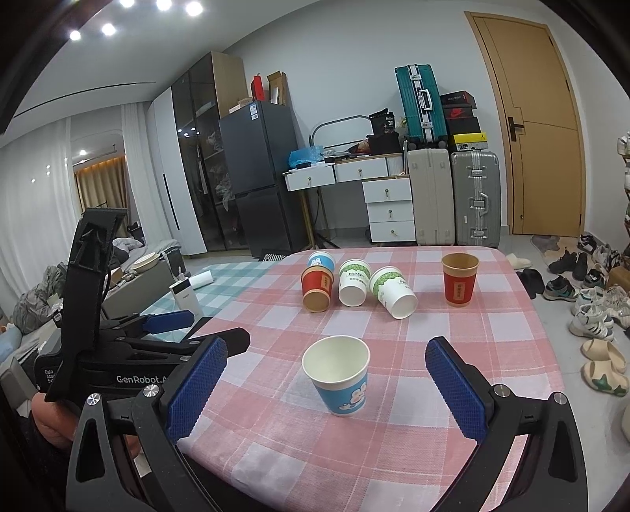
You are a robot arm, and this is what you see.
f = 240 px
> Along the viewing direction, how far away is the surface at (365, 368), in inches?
9
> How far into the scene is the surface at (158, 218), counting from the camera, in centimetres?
280
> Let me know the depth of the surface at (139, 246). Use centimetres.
206
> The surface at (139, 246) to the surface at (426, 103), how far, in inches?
118
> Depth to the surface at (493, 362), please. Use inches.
11
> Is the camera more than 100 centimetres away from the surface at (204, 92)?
Yes.
